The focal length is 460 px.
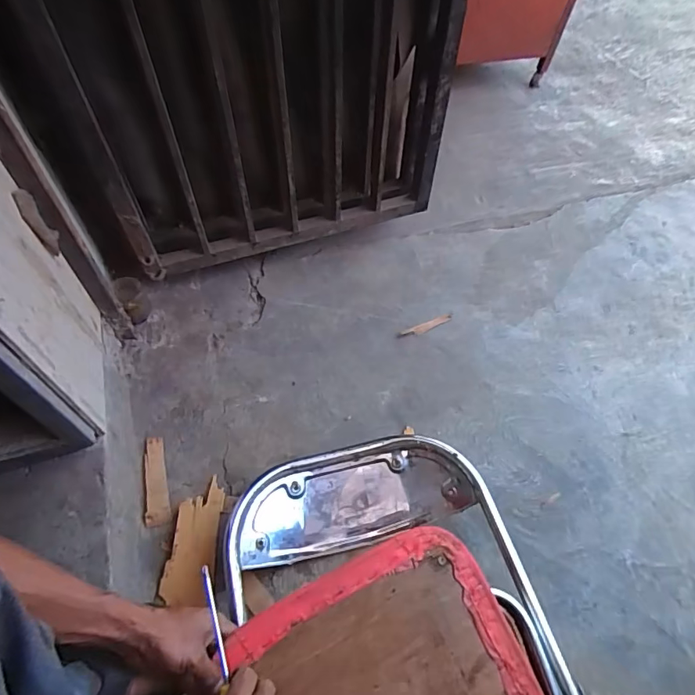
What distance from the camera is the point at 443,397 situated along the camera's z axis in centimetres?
90.4

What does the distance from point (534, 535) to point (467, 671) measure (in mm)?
276

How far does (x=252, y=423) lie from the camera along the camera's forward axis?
2.797 feet

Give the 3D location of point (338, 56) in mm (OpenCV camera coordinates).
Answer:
(-15, -492, 777)

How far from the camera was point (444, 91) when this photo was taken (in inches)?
34.73

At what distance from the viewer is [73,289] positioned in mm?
707

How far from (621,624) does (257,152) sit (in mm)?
1212

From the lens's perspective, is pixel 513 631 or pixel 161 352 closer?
pixel 513 631

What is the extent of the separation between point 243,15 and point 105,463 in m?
0.887

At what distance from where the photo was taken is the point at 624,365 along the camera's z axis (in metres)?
0.974

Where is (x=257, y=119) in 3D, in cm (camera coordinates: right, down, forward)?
(-21.0, -53.0, 106.7)

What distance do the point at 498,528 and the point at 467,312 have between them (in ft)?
1.616

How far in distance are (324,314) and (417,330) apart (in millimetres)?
208

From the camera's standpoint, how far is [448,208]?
125.0 cm

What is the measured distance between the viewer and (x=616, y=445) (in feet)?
2.849

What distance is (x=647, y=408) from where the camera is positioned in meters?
0.914

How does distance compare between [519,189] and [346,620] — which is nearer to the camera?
[346,620]

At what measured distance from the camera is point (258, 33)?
93.1 cm

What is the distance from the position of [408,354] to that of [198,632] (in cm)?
61.6

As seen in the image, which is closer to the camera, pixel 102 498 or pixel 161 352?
pixel 102 498

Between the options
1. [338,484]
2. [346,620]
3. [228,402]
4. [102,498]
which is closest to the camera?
[346,620]

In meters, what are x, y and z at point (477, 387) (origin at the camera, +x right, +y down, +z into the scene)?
(0.262, 0.081, 0.923)

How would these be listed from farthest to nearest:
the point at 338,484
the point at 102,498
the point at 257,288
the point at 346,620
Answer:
the point at 257,288
the point at 338,484
the point at 102,498
the point at 346,620
